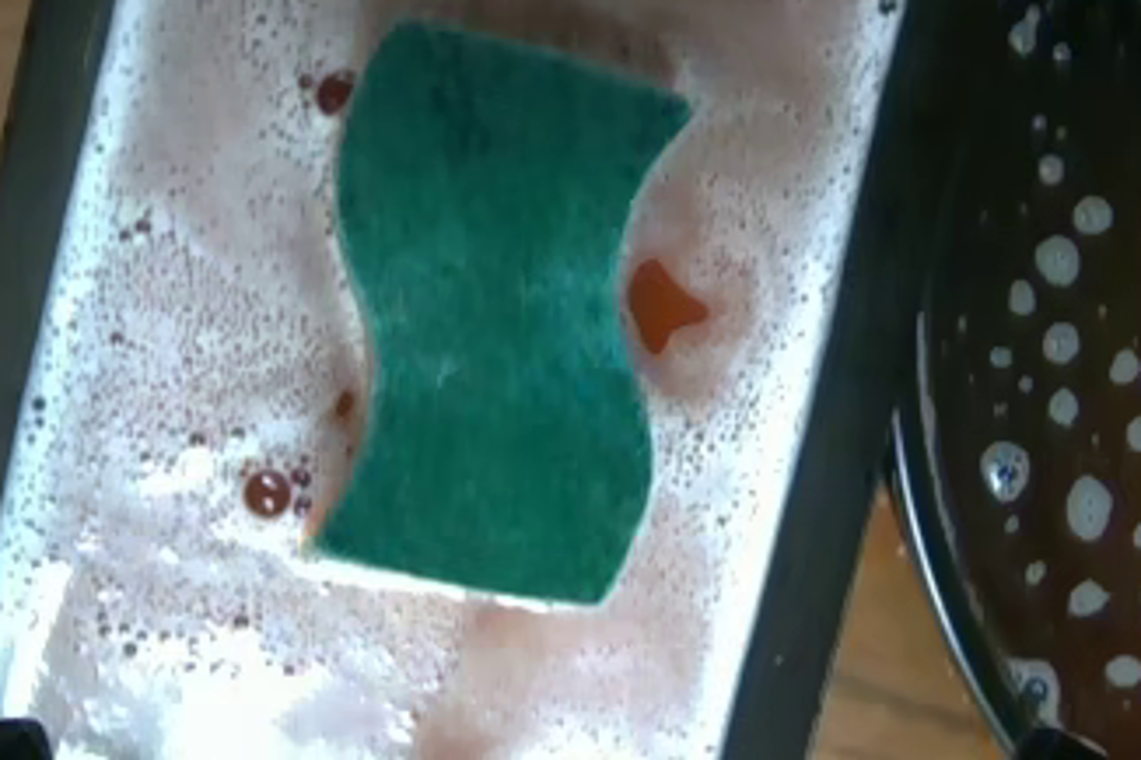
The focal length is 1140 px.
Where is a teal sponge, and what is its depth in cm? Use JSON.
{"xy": [495, 316], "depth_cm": 23.7}
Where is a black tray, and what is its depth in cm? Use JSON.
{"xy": [932, 502], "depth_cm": 28.0}
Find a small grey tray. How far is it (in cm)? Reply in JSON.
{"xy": [5, 246], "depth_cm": 24.1}
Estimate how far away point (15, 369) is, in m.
0.244
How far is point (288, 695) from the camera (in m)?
0.264
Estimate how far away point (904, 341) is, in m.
0.275
